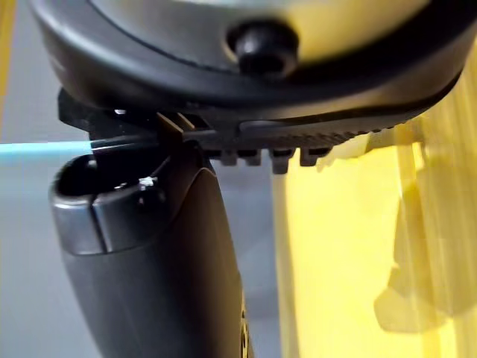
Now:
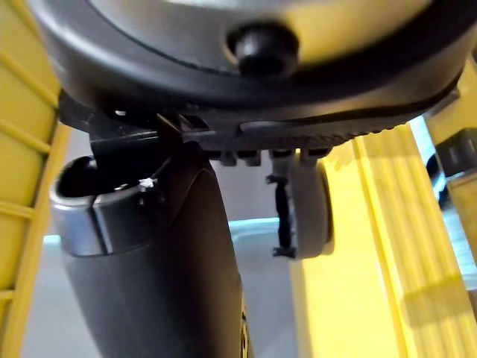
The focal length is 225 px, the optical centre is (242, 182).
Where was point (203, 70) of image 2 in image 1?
moved
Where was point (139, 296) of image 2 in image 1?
on the gripper
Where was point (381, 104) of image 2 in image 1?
on the gripper
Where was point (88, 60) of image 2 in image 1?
on the gripper
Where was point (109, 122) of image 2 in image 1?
on the gripper
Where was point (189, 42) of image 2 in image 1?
moved
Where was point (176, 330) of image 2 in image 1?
on the gripper
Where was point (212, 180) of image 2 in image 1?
on the gripper
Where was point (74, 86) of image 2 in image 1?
on the gripper
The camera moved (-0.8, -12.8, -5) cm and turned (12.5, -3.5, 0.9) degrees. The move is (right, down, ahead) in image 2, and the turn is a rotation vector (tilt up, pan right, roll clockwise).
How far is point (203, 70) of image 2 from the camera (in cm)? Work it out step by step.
In image 1: it moved, so can't triangulate
Depth: about 5.3 cm
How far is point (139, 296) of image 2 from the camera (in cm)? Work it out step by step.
In image 1: it moves with the camera, so can't triangulate
Depth: about 5.3 cm
